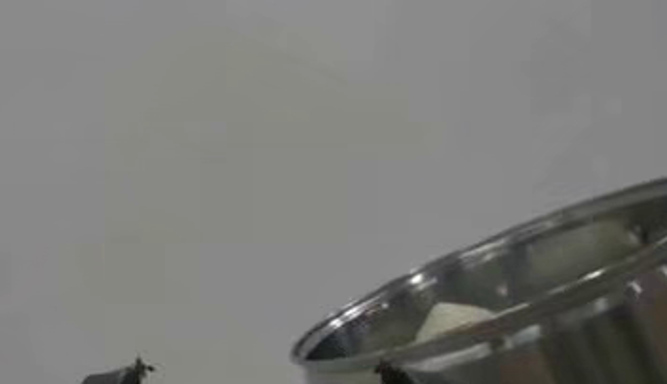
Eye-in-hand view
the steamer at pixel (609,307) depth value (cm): 30.3
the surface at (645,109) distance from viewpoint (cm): 94.7
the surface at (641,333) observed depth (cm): 30.4
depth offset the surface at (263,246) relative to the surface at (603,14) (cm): -20.0
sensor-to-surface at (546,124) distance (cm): 88.7
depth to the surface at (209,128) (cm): 73.5
